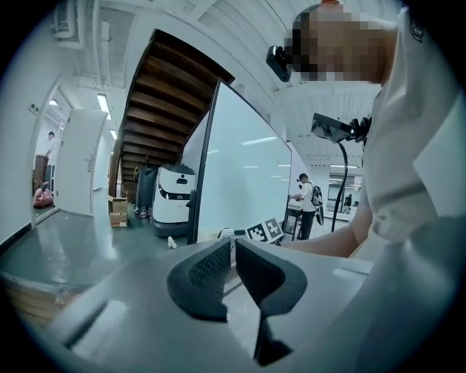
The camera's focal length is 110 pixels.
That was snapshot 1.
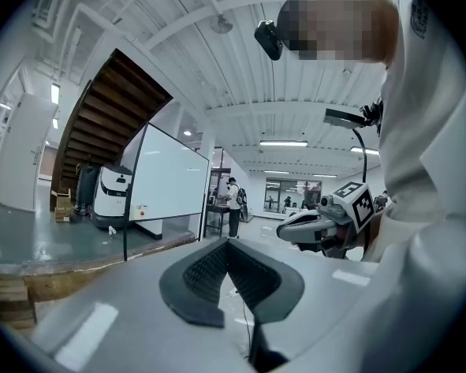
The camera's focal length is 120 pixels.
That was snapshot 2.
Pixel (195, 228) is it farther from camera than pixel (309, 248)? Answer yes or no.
yes
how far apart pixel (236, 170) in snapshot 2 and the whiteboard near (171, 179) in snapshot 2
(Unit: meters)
3.82
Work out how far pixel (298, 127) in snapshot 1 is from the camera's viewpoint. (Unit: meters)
2.45
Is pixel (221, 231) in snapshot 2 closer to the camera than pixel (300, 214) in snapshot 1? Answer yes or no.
no
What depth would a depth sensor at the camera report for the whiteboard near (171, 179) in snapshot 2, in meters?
1.22
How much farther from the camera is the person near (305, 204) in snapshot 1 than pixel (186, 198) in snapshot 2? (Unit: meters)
0.64
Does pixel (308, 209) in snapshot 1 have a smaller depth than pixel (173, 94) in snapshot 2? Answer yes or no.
no
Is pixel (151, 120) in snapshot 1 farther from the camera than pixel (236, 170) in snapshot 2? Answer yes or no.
no
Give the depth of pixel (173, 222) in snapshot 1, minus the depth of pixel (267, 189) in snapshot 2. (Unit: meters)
-3.49
